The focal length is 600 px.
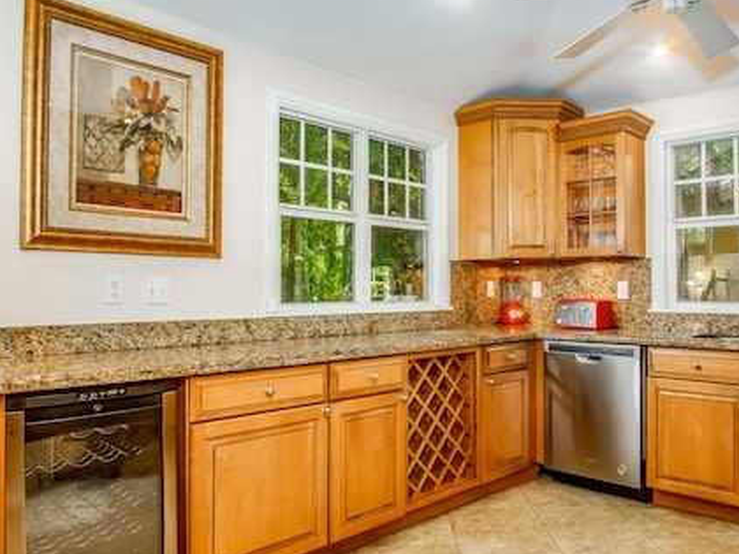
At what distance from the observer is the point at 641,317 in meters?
3.80

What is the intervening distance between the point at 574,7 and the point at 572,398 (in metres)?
2.16

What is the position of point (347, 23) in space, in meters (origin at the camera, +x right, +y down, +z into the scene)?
(-0.10, -1.27, 3.09)

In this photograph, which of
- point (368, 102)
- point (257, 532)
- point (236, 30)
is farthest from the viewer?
point (368, 102)

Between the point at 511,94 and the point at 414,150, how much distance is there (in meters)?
0.75

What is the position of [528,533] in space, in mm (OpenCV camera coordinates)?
(773, 1246, 2813)

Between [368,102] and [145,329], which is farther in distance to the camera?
[368,102]

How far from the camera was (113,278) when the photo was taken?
2.62 meters

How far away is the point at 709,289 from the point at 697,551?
1.72 meters

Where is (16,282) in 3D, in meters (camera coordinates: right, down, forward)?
(-1.30, 0.02, 2.41)

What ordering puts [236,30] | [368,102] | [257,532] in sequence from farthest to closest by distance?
[368,102] → [236,30] → [257,532]

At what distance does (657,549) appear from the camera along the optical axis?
8.45 ft

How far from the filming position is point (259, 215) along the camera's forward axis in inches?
122

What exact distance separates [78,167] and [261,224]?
851mm

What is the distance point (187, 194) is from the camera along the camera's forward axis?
9.31 feet

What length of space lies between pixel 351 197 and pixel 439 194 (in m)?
0.73

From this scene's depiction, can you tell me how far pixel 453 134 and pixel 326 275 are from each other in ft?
4.63

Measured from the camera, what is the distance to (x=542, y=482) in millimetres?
3572

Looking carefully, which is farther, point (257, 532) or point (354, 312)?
point (354, 312)

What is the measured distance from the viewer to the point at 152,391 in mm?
2068

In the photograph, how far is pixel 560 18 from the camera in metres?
3.22

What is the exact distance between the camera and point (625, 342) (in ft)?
10.4

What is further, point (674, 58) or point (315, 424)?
point (674, 58)
